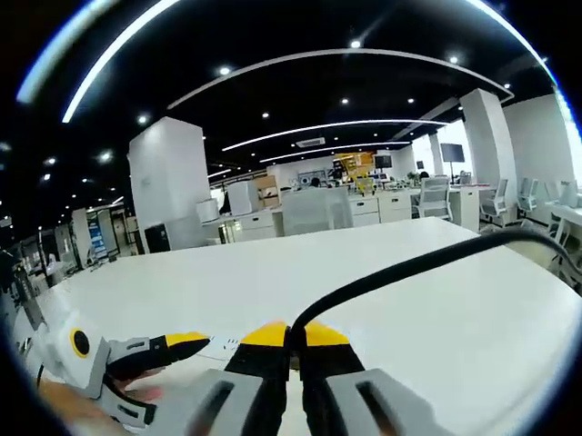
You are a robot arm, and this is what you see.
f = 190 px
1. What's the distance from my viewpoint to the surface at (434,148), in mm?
4590mm
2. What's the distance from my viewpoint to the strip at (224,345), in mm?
225mm
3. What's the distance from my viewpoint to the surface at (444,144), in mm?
2438mm
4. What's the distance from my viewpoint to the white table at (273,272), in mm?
464mm
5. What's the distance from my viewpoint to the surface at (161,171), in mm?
2182mm
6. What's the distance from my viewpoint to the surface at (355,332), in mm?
218mm
